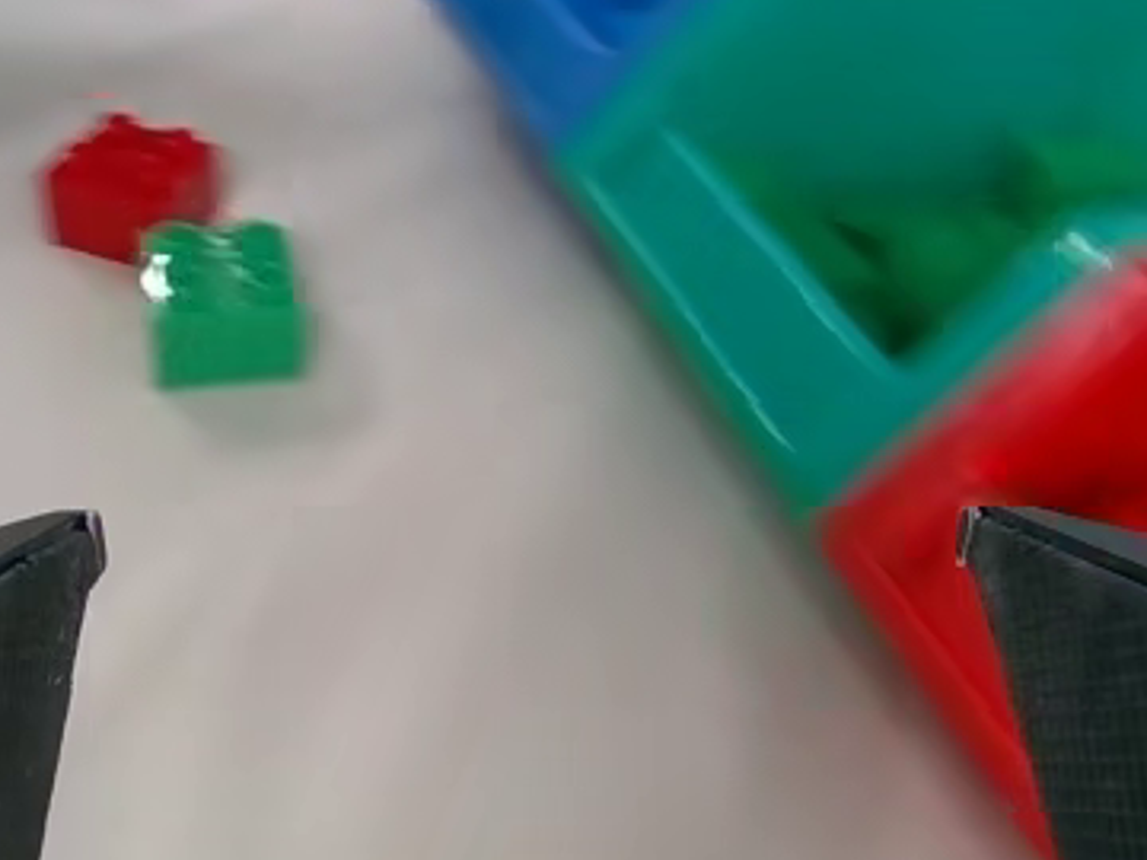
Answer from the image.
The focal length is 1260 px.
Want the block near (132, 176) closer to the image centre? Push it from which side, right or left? Left.
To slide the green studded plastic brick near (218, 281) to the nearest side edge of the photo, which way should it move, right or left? Left.
